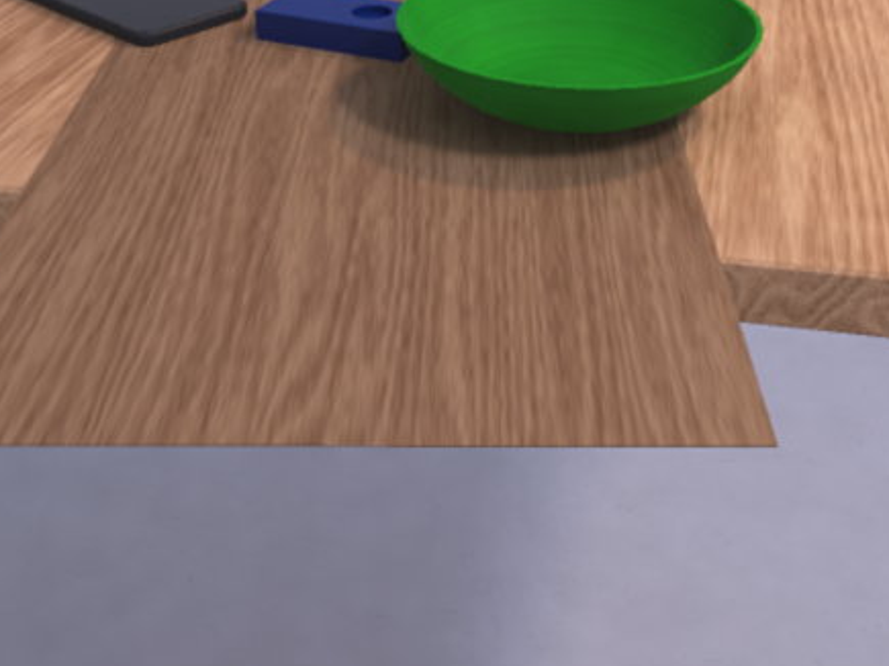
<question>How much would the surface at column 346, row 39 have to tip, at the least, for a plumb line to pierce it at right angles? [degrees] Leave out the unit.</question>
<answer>90</answer>
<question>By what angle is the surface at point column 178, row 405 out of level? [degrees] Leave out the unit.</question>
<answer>0</answer>
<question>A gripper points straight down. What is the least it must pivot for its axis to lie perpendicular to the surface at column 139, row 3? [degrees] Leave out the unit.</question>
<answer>0</answer>
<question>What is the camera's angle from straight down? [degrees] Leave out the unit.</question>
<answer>57</answer>
